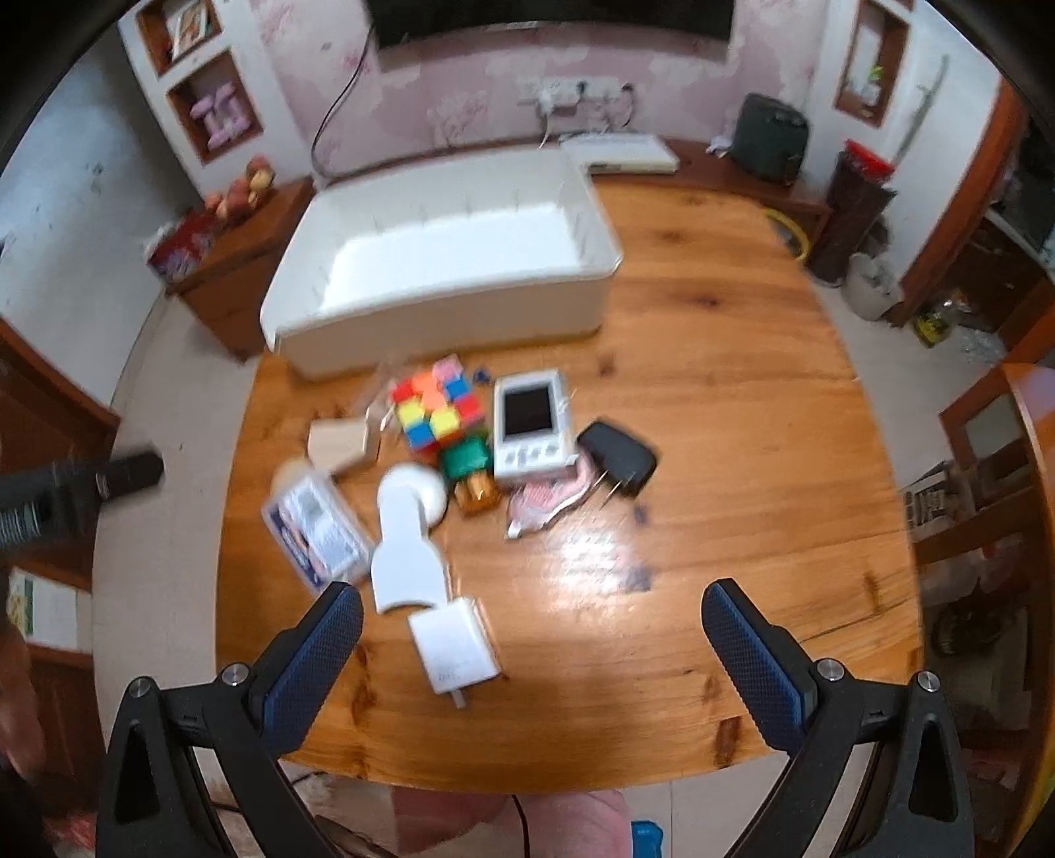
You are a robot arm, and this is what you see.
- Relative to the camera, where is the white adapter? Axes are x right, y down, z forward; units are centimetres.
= (-4.9, 10.9, 23.6)
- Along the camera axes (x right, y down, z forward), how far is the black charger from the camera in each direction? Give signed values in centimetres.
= (5.8, -0.7, 27.9)
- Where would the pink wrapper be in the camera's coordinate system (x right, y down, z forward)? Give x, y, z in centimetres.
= (1.0, 2.0, 27.8)
